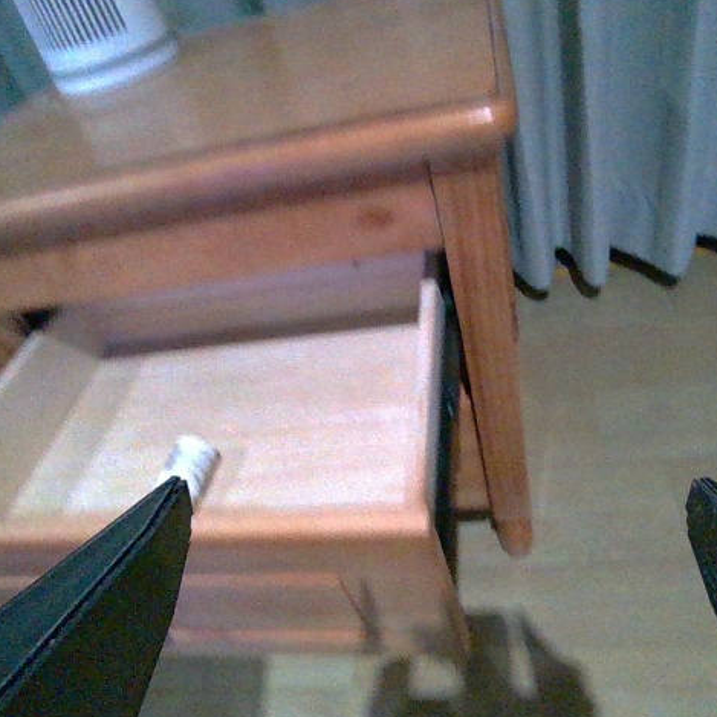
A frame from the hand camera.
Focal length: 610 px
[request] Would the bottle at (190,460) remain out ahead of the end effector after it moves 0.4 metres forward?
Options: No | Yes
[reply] No
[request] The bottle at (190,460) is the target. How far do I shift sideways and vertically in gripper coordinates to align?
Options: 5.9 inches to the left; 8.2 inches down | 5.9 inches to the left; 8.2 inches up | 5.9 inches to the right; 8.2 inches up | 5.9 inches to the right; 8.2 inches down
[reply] 5.9 inches to the left; 8.2 inches down
